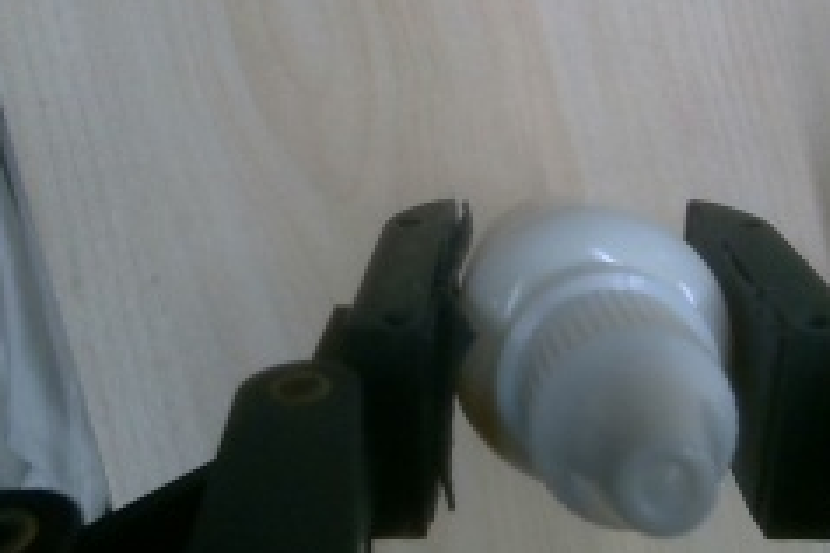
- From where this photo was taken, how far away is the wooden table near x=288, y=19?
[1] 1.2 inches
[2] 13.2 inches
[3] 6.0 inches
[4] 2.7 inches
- [3] 6.0 inches
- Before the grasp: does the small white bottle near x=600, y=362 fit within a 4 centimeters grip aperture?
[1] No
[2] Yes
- [2] Yes
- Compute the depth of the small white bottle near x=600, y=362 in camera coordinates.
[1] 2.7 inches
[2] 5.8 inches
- [1] 2.7 inches
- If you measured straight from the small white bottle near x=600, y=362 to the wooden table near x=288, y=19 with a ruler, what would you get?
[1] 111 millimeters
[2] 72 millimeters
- [1] 111 millimeters
